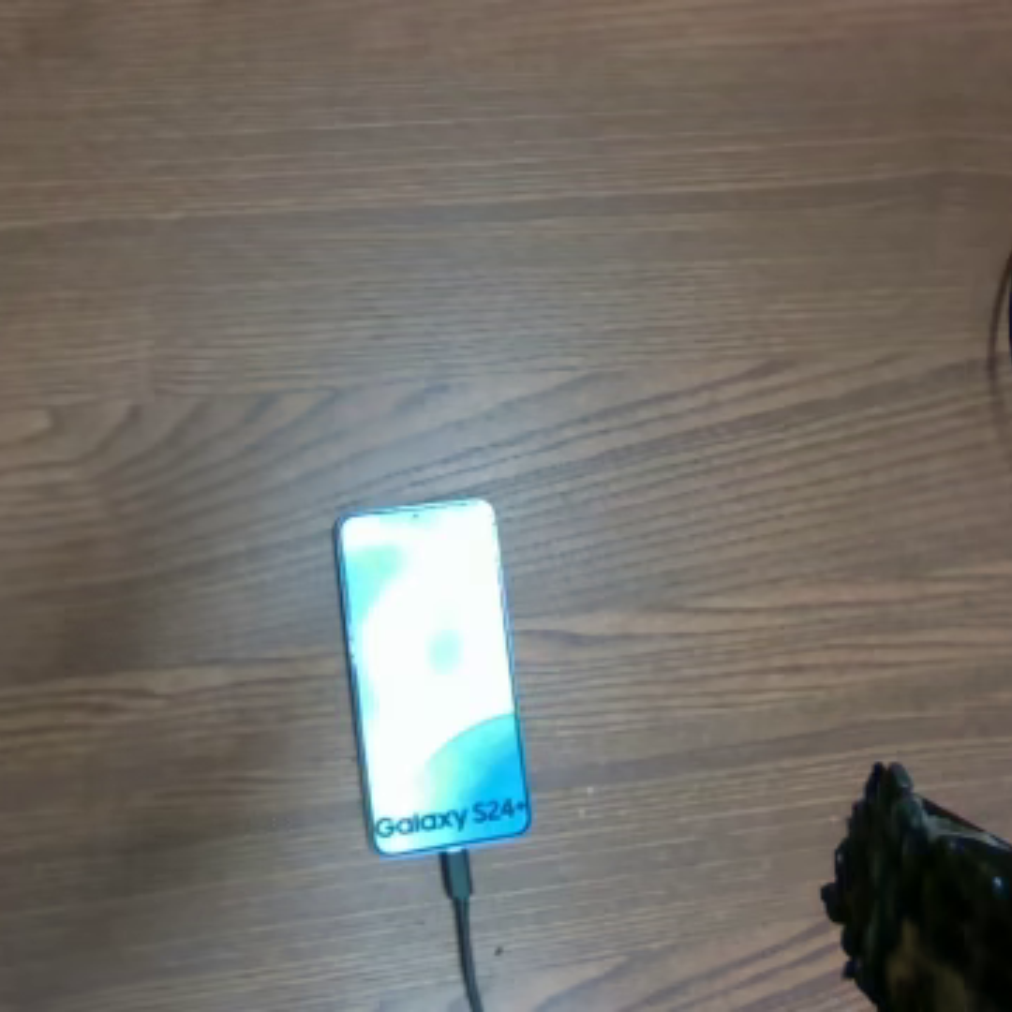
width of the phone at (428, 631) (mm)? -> roughly 74 millimetres
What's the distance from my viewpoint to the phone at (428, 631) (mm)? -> roughly 428 millimetres
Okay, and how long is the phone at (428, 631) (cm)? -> roughly 15.6 centimetres
